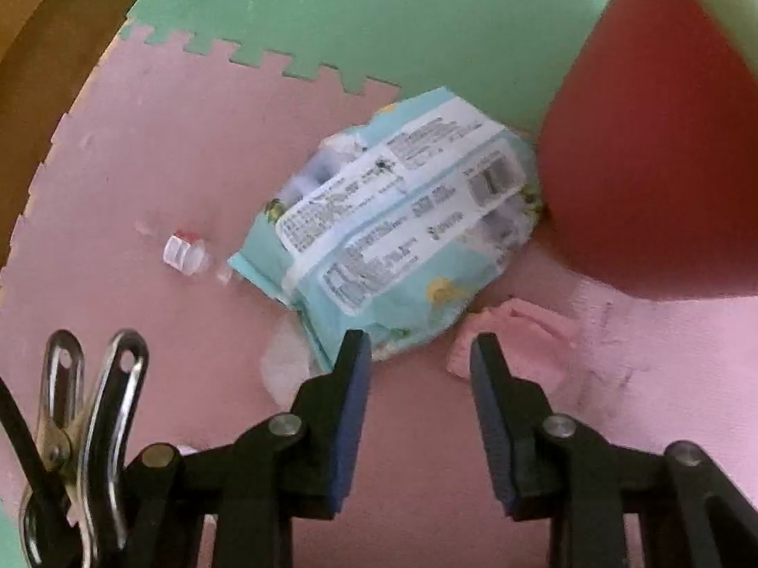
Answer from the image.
Along the camera's viewing axis, the light blue wipes pack at <417, 206> is 27 cm out.
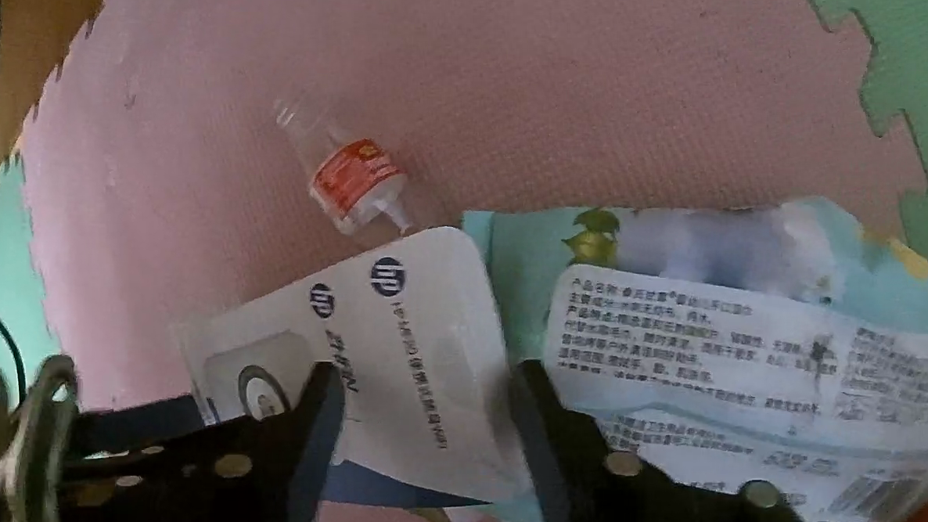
Along the camera's viewing axis, the red label at <347, 178> is 17 cm out.
